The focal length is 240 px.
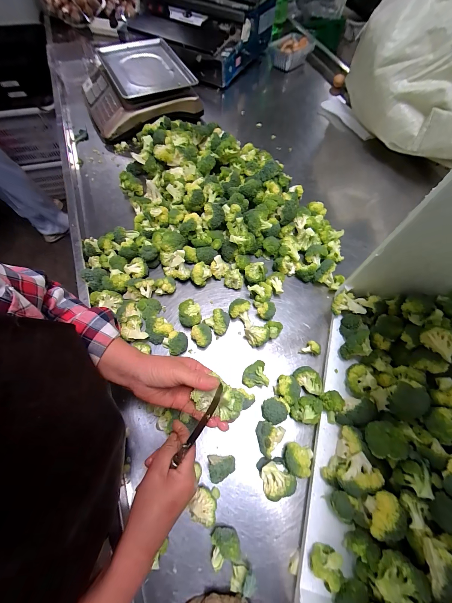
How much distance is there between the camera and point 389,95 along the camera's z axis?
680 mm

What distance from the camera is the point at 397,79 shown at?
0.666m

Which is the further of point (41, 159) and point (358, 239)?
point (41, 159)

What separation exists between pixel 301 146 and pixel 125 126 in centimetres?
56.2

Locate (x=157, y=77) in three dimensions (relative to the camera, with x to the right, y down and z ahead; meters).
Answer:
(-0.212, -0.691, 0.750)

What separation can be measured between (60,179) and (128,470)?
1.620m

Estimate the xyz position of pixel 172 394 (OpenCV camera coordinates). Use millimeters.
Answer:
(-73, 127, 333)

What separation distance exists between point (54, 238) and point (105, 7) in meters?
1.088

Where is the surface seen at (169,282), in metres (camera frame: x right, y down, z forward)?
(-0.128, -0.043, 0.546)

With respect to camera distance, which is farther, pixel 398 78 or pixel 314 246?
pixel 398 78

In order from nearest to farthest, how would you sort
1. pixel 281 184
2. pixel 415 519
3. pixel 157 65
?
pixel 415 519 → pixel 281 184 → pixel 157 65

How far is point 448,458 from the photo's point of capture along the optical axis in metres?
0.340

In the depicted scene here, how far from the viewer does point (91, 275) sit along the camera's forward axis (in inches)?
20.50

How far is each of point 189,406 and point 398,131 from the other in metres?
0.928

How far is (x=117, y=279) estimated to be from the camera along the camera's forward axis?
1.727 ft

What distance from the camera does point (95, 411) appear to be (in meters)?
0.264

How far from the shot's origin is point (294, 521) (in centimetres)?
39.6

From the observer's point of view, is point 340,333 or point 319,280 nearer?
point 340,333

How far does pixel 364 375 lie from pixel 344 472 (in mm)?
160

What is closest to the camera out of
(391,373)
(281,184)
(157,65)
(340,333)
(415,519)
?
(415,519)

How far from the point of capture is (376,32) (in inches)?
27.01

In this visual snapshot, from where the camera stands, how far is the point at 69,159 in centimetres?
72.2

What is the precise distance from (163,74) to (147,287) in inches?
28.91
